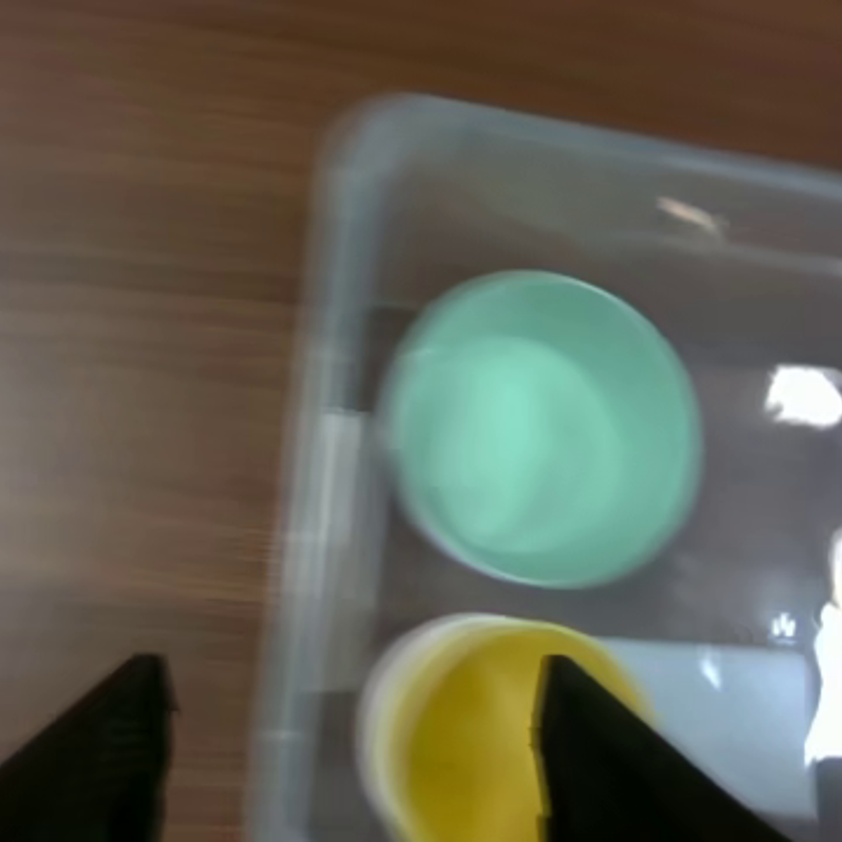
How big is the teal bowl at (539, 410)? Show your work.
Real span ≈ 12.2 cm
Edge pixels: (384, 429), (700, 429)
Apparent span = 700 - 384 = 316 px
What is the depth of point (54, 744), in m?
0.07
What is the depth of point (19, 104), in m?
0.35
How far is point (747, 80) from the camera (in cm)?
41.2
